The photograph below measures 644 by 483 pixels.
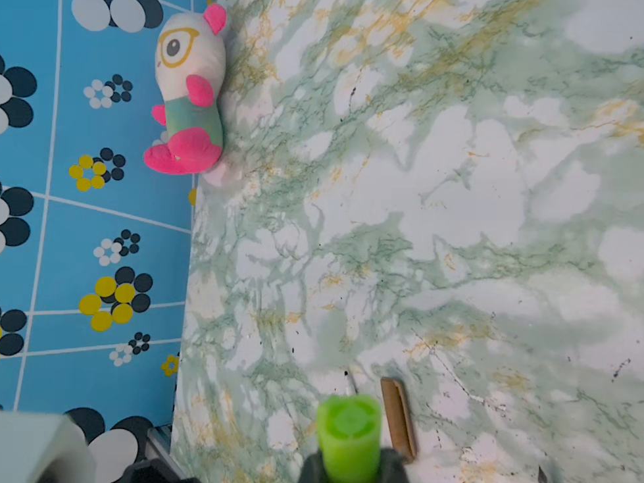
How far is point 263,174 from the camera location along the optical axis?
19.81 inches

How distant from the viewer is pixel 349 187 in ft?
1.280

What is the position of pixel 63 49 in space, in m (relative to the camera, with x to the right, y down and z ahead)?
(-0.342, -0.242, 0.593)

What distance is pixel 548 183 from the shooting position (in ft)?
0.840

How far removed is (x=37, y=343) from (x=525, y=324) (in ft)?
2.032

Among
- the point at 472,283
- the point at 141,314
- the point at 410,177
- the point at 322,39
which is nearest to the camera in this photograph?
the point at 472,283

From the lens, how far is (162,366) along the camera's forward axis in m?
0.725

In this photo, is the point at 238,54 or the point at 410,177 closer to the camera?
the point at 410,177

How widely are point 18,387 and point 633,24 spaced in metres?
0.743

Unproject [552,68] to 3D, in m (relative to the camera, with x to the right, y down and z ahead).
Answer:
(0.141, -0.099, 0.257)

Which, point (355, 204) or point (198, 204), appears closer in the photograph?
point (355, 204)

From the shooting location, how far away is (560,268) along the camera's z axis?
0.249m

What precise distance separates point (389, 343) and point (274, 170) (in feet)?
0.752

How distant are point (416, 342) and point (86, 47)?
1.904ft

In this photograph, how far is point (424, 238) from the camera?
32.4cm

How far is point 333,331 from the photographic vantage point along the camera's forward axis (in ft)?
1.301

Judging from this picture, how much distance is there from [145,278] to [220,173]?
0.718ft

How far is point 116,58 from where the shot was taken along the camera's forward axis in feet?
2.075

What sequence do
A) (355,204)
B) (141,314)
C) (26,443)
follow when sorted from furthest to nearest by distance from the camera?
(141,314) > (355,204) > (26,443)

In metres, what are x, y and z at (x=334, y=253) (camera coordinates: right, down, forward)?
(0.014, 0.009, 0.401)

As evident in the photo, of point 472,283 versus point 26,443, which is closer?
point 26,443

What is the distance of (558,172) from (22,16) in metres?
0.643

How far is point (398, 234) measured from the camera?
1.127 feet
